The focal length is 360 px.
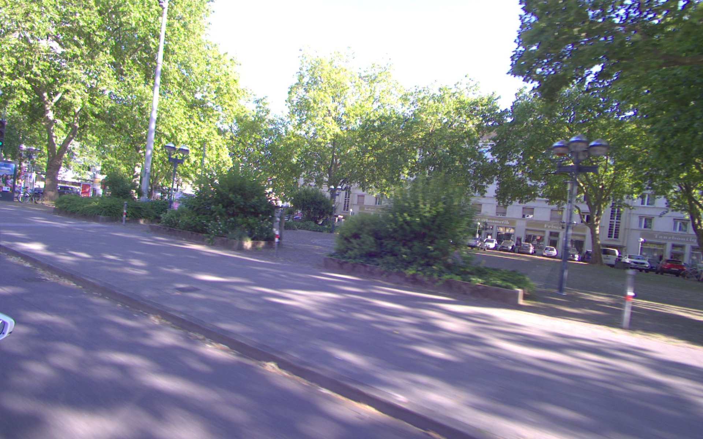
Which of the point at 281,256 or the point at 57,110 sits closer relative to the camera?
the point at 281,256

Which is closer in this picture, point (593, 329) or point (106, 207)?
point (593, 329)

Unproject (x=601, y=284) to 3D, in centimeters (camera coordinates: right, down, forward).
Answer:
(901, 191, 1308)

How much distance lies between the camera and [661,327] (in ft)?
22.2

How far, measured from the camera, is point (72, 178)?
6286 centimetres

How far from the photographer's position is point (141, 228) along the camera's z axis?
585 inches

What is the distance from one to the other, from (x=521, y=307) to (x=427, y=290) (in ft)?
6.21

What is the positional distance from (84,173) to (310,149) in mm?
59950

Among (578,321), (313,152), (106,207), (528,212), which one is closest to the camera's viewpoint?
(578,321)

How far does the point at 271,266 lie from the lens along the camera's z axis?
30.3 ft

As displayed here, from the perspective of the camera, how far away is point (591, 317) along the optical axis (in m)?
6.97

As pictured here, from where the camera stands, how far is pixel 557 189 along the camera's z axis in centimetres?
3860

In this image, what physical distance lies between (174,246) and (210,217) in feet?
8.02

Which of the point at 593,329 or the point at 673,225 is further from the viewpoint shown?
the point at 673,225

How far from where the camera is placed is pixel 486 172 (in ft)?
144

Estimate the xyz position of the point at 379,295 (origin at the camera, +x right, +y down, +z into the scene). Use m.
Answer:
(0.52, 1.24, 7.03)

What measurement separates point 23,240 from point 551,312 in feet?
40.5

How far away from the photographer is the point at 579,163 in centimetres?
895

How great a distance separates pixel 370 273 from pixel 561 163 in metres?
5.77

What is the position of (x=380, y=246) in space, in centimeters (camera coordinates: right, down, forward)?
(71, 43, 936)

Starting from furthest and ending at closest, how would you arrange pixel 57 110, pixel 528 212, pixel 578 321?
1. pixel 528 212
2. pixel 57 110
3. pixel 578 321

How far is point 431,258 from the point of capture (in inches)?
330

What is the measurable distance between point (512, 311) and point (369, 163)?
42135mm
